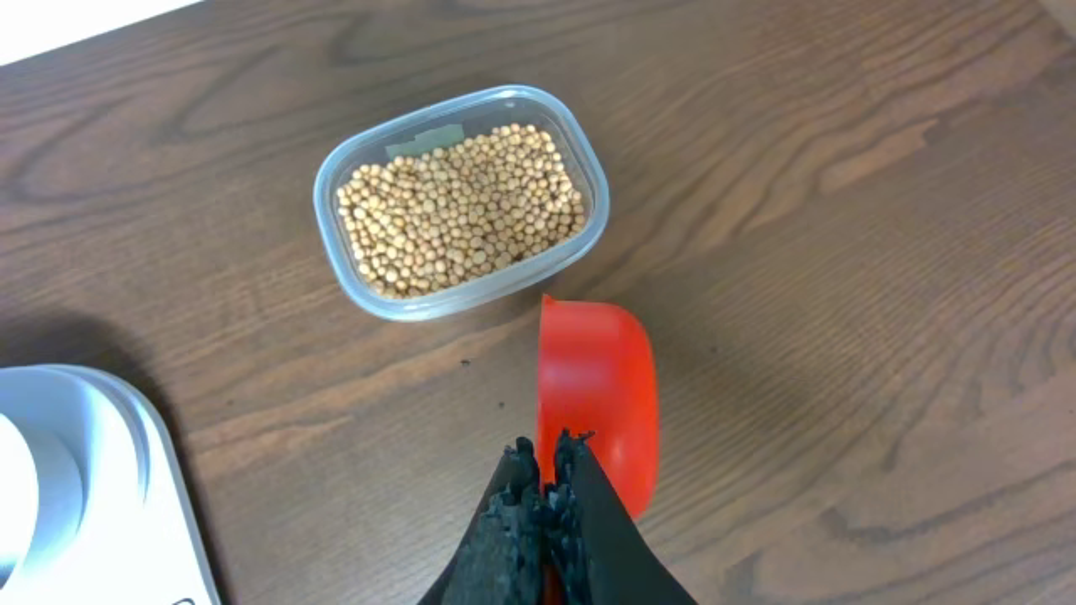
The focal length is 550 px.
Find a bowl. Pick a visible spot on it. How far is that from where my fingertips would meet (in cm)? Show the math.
Where the fingertips would meet: at (531, 499), depth ≈ 9.5 cm
Bowl: at (464, 116), depth ≈ 33.0 cm
Ahead = object depth - fingertip depth = 33.0 - 9.5 = 23.5 cm
Right of the fingertips ≈ -4.1 cm
Down from the fingertips ≈ -14.5 cm
Straight-line distance = √(ahead² + right² + down²) = √(23.5² + (-4.1)² + (-14.5)²) = 27.9 cm
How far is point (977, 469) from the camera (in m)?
0.344
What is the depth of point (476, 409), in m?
0.343
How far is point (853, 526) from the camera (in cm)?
33.1
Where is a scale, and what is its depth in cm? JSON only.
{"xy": [131, 560], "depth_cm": 29.0}
